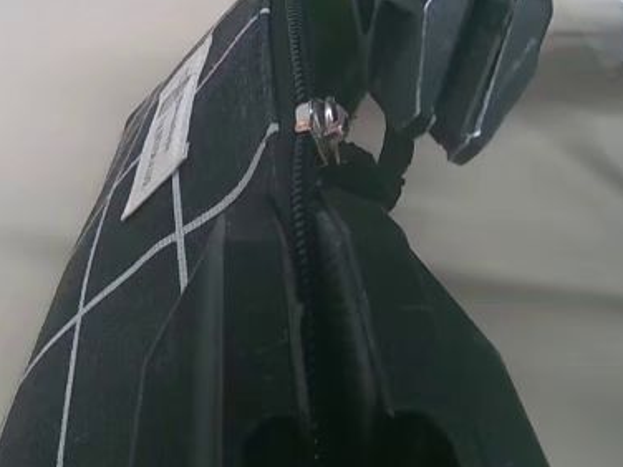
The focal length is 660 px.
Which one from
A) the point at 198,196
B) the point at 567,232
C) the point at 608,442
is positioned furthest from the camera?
the point at 567,232

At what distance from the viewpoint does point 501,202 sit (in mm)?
245

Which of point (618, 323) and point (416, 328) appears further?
point (618, 323)

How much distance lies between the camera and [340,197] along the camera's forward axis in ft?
0.273

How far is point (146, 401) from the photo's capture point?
0.065 meters

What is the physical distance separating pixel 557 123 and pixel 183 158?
185 millimetres

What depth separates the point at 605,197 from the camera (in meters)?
0.246

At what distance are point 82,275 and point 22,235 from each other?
8.9cm

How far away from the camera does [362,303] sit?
6.7cm

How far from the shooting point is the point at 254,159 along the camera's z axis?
0.375 ft

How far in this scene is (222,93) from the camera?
0.147m

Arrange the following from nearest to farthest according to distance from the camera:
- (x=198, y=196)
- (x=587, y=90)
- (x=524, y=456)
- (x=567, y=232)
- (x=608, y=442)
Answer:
(x=524, y=456), (x=198, y=196), (x=608, y=442), (x=567, y=232), (x=587, y=90)

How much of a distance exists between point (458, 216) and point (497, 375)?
0.179m

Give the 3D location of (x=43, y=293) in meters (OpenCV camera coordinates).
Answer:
(-0.092, 0.021, 0.218)

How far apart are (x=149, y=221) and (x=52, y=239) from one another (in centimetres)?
10.6

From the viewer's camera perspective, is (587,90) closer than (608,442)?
No

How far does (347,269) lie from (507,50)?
5.4 centimetres

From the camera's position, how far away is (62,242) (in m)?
0.236

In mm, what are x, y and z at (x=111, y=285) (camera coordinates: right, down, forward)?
(-46, 12, 149)

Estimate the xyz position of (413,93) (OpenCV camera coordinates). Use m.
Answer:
(0.016, -0.022, 0.104)

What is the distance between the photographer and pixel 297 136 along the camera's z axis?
0.333 feet
